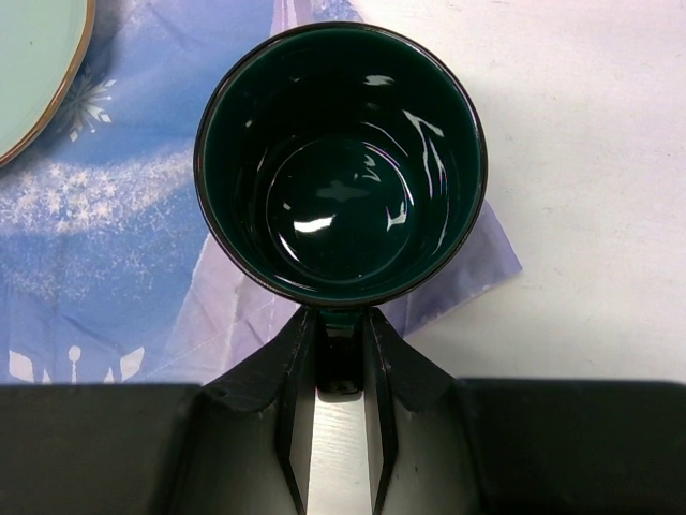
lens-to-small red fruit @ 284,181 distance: No small red fruit in view
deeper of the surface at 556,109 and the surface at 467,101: The surface at 556,109
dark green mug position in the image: 338,161
